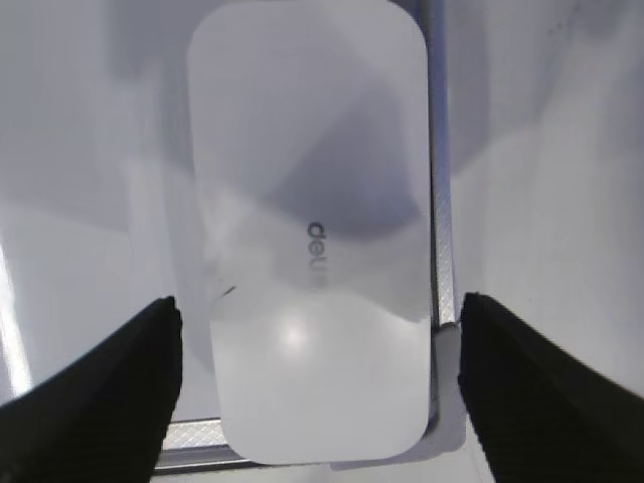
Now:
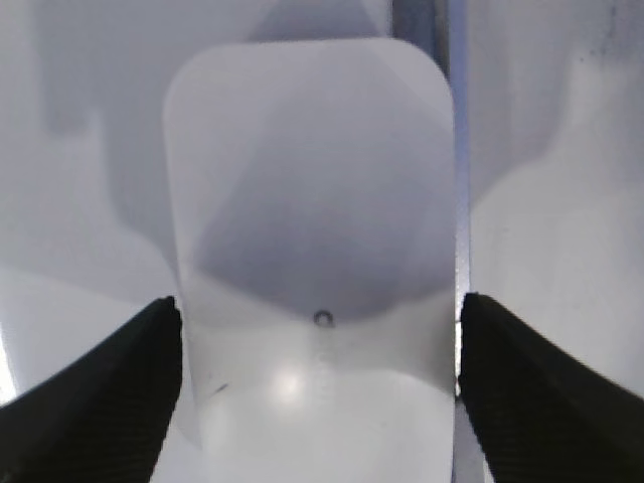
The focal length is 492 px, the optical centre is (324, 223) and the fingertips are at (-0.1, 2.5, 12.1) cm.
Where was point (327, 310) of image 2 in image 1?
[320, 223]
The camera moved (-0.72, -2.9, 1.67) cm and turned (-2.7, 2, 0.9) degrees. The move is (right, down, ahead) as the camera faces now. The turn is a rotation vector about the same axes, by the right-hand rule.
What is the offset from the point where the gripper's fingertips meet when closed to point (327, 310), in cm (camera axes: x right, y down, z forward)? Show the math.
Match in image 1: (320, 223)
Lens distortion: small
Without the rotation = (320, 223) rotated by (2.7, -2, -0.9) degrees = (303, 200)
Shift in y = 200 − 310 = -110 px
Pixels from centre = 200 − 223 = -23 px
Depth = (focal length × move down − pixels from centre × move ahead) / shift = (492 × (-2.9) − (-23) × 1.67) / (-110) = (-1426.8 − (-38.41)) / (-110) = -1388.39 / (-110) = 12.6 cm
Right of the camera = (x − centre x) × depth / focal length = (327 − 324) × 12.6 / 492 = 0.1 cm
Down from the camera = (y − centre y) × depth / focal length = (310 − 223) × 12.6 / 492 = 2.2 cm
From the fingertips = (right, down, depth) − fingertips = (0.1, 2.2, 12.6) − (-0.1, 2.5, 12.1) = (0.2, -0.3, 0.5) cm
Between the fingers? maybe
